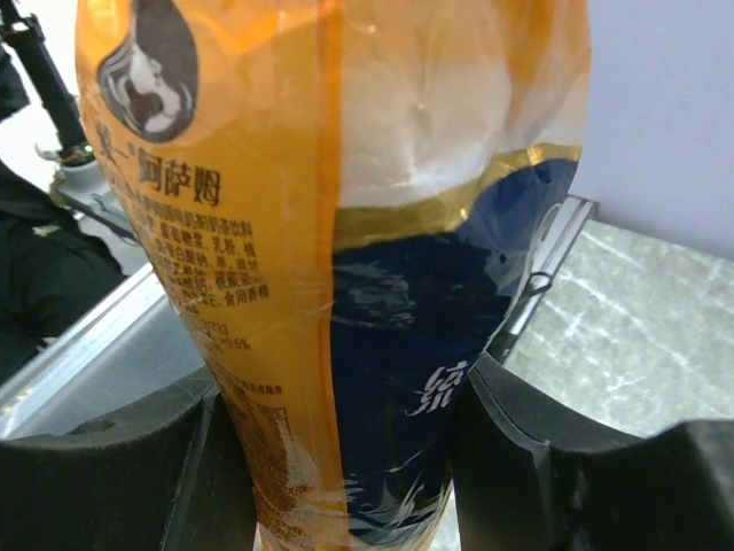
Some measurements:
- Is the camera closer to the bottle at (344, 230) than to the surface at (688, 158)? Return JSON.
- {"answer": true}
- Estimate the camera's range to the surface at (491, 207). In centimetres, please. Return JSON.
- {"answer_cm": 6.2}
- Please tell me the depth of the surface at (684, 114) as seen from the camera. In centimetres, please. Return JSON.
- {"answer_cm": 59.8}
